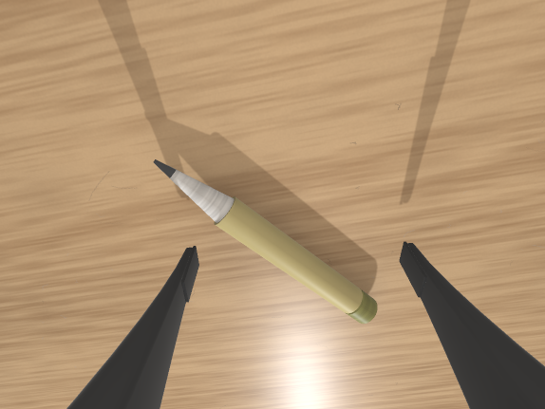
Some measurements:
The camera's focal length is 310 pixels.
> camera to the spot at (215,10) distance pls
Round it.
4 inches
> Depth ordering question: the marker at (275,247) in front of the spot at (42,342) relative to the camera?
yes
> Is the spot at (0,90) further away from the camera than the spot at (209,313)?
no
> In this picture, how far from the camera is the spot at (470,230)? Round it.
5 inches
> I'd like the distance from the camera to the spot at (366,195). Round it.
5 inches
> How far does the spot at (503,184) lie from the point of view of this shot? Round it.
5 inches
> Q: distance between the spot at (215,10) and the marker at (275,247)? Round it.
3 inches
